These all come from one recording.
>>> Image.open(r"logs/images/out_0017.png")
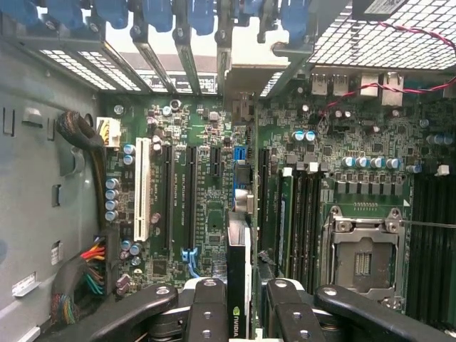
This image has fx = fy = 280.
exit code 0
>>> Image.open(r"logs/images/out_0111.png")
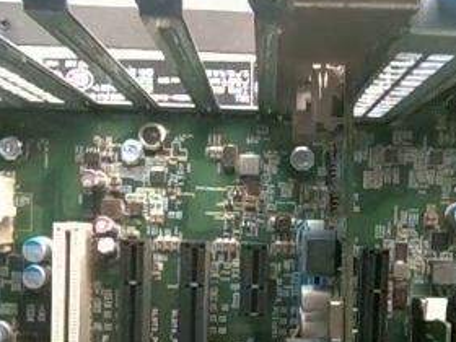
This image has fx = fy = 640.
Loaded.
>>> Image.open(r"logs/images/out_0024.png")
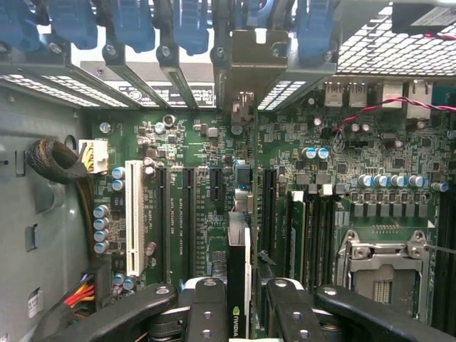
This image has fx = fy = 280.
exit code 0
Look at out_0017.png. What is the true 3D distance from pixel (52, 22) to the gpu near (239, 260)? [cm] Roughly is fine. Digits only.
14
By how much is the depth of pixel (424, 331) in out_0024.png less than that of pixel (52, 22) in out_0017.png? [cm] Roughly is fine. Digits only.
5
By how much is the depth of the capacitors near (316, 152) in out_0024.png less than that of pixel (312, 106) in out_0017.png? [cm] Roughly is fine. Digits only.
3
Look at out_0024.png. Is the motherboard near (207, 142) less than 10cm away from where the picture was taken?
nope
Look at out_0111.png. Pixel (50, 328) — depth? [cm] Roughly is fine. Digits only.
22
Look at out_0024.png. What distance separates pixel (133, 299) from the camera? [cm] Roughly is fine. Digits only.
9
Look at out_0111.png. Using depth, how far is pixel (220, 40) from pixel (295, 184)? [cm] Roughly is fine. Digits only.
6
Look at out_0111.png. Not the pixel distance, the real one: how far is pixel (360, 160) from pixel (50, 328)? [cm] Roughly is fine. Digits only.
12
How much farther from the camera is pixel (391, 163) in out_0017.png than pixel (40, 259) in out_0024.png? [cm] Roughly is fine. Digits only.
8
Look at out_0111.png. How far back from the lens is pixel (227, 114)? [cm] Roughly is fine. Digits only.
23
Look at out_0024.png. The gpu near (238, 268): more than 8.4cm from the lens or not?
yep
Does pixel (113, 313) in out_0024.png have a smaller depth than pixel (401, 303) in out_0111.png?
yep
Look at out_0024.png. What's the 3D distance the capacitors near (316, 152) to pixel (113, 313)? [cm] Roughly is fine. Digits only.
17
